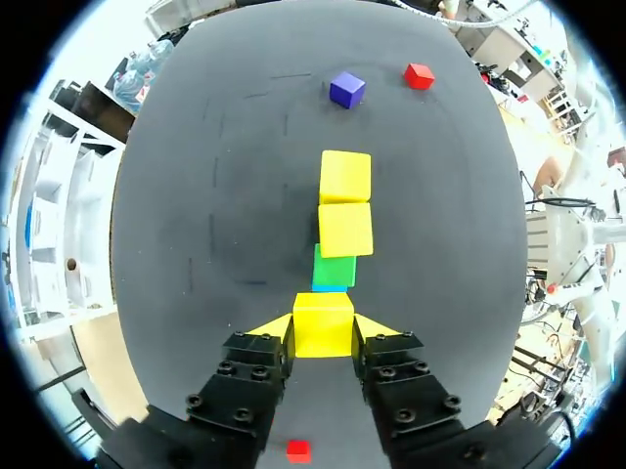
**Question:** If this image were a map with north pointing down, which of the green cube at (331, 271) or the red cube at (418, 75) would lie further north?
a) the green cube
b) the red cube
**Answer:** a)

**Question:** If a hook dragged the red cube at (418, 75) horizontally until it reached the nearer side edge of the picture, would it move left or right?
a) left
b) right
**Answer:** b)

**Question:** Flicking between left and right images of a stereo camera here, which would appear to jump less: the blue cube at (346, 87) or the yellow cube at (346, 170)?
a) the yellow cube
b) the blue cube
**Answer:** b)

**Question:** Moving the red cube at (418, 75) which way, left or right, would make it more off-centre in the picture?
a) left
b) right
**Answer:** b)

